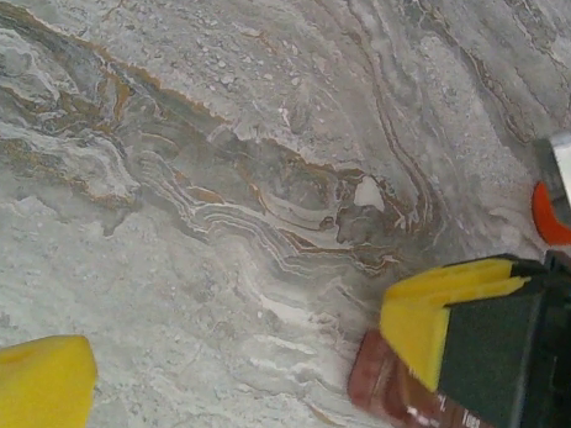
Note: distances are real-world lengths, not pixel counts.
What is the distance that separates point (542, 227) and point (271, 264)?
9.06 inches

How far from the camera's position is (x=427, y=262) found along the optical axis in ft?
0.92

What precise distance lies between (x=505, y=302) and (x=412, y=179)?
11.6 centimetres

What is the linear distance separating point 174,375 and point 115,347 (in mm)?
26

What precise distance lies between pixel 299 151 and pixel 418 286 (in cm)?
8.8

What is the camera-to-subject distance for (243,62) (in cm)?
22.9

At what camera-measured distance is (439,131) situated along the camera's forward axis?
30.1cm

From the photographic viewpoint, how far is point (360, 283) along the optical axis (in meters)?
0.25

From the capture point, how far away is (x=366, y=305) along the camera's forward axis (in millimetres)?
252

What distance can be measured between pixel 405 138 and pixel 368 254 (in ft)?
0.25

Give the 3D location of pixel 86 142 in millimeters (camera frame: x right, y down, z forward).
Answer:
(-75, -27, 189)

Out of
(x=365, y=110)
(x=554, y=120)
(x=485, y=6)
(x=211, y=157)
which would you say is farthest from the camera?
(x=554, y=120)

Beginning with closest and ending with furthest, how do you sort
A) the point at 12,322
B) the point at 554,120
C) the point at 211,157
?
the point at 12,322
the point at 211,157
the point at 554,120

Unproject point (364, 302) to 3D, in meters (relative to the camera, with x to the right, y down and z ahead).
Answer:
(0.041, 0.046, 0.252)

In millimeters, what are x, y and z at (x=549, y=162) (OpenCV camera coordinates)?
(107, -21, 186)

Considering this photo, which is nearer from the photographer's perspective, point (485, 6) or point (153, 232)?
point (153, 232)

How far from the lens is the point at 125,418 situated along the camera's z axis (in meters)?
0.19

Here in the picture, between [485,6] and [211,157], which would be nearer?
[211,157]

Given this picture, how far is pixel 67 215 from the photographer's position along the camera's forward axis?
0.18 m

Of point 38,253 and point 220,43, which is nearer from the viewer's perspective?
point 38,253

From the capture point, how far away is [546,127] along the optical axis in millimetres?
376

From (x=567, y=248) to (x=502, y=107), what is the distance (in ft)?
0.41

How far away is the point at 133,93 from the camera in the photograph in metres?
0.20
